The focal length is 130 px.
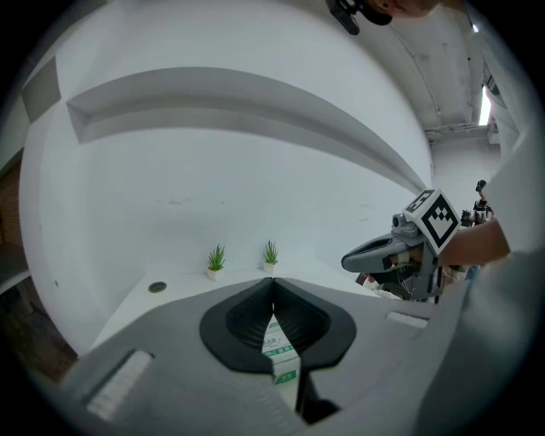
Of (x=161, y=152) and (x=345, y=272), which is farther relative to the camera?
(x=345, y=272)

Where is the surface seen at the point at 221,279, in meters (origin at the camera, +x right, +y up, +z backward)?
(-0.194, -0.242, -0.444)

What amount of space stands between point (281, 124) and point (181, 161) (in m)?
0.455

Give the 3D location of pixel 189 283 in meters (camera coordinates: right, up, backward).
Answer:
(-0.306, -0.246, -0.394)

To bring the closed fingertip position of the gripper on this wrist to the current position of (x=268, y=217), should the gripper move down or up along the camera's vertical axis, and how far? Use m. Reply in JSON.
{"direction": "up", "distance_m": 0.049}

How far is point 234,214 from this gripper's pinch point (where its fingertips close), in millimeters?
419

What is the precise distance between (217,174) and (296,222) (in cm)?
40.2

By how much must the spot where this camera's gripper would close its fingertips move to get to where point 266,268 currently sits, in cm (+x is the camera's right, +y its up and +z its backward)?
(-3.6, -16.8, -41.2)

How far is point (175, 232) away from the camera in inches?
16.45

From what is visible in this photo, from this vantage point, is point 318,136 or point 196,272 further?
point 318,136

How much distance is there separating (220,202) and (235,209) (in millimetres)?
65

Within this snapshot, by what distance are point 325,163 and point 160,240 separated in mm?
840

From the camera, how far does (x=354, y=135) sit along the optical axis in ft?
2.106

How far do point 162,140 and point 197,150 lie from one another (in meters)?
0.153

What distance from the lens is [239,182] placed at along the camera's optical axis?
488 mm

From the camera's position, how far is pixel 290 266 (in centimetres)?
57.5

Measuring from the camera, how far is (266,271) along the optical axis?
0.520m

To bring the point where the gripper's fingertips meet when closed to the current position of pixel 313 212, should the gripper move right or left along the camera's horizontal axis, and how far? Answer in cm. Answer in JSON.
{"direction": "right", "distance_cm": 20.0}

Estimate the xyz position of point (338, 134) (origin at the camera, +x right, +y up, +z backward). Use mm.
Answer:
(399, 501, -651)

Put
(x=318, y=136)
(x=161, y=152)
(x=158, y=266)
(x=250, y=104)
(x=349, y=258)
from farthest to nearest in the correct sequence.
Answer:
(x=318, y=136) > (x=250, y=104) > (x=158, y=266) > (x=161, y=152) > (x=349, y=258)

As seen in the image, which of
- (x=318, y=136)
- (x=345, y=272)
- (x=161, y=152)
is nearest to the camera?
(x=161, y=152)

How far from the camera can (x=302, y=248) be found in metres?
0.628

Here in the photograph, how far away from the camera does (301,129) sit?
56.0cm

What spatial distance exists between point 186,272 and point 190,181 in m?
0.362

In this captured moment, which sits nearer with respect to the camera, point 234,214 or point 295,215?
point 234,214

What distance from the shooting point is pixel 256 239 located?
53.5cm

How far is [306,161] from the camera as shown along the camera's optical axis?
23.09 inches
